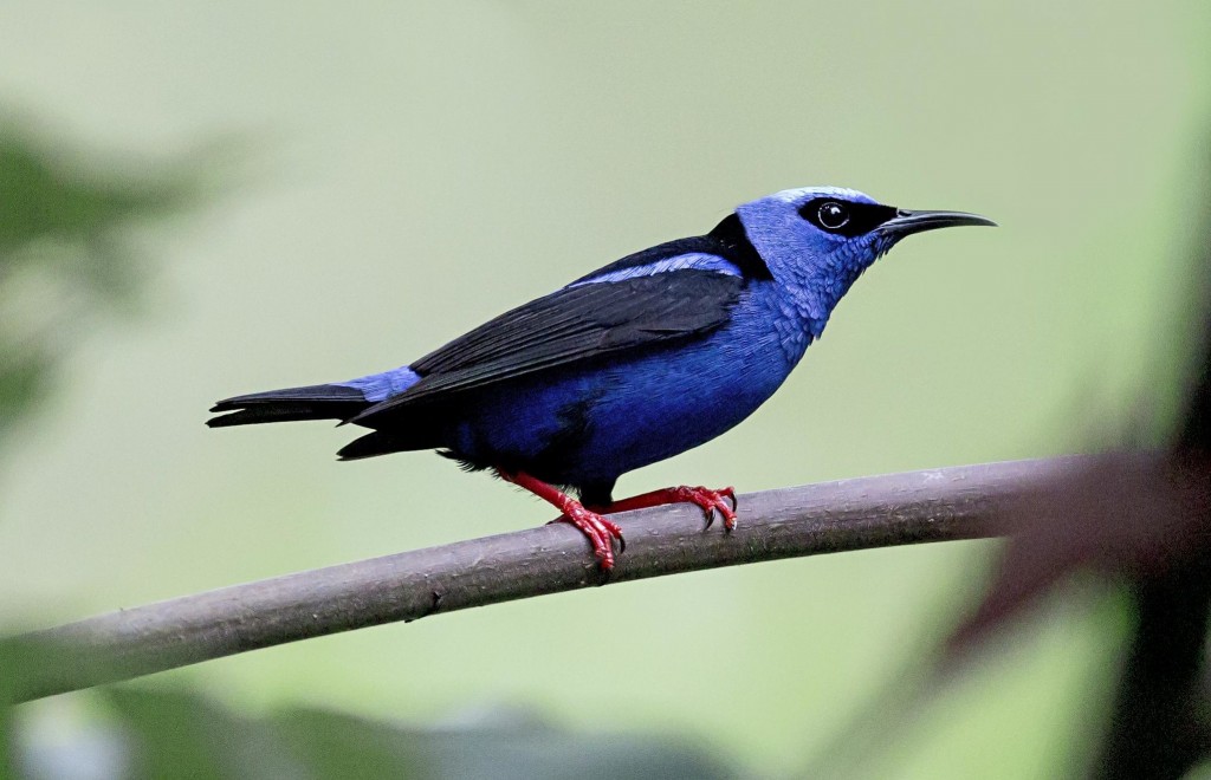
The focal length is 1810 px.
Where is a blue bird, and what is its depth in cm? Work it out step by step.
Position in the image: (625, 357)
Edges: (207, 423), (989, 223)
Apparent size = sqrt((989 - 207)**2 + (423 - 223)**2) = 807 px
Actual size ~ 13.1 cm
Depth = focal length * actual size / apparent size = 1810 * 13.1 / 807 = 29.4 cm
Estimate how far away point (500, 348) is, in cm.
28.6
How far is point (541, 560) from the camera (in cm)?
22.3
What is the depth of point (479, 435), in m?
0.30
